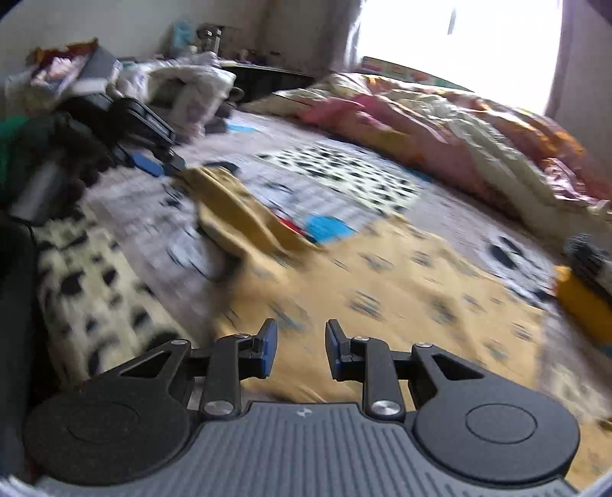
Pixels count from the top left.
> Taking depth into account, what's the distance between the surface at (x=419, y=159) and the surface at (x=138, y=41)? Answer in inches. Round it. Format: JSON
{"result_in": 70}
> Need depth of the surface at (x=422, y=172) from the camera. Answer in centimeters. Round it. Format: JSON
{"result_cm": 72}
